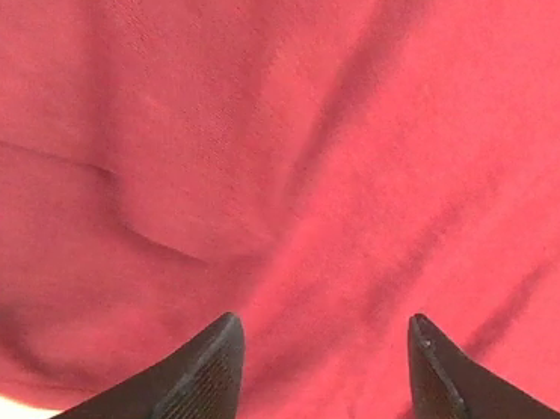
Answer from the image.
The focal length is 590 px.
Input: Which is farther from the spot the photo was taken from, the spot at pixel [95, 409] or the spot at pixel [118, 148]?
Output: The spot at pixel [118, 148]
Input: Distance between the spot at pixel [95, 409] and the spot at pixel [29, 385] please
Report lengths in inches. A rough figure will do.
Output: Around 5 inches
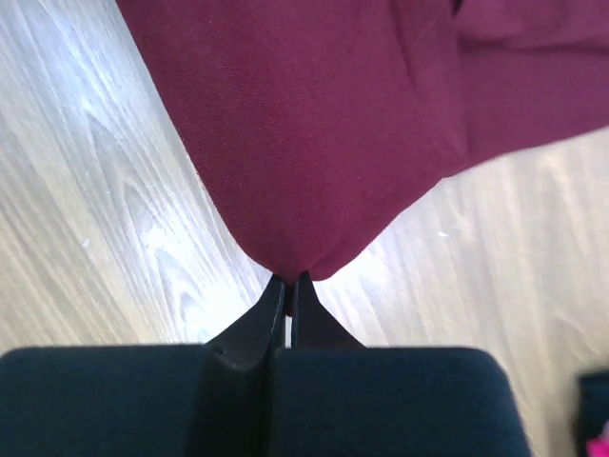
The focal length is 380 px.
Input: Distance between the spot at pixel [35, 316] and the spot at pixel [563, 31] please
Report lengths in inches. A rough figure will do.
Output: Around 15 inches
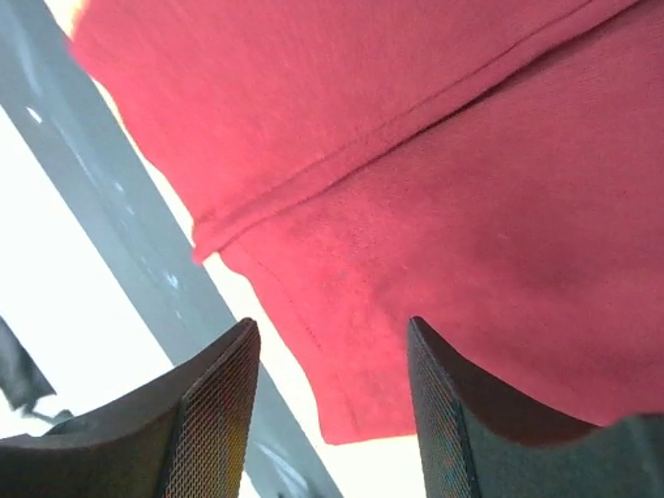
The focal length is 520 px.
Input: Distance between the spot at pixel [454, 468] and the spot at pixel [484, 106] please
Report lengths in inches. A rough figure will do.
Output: Around 4 inches
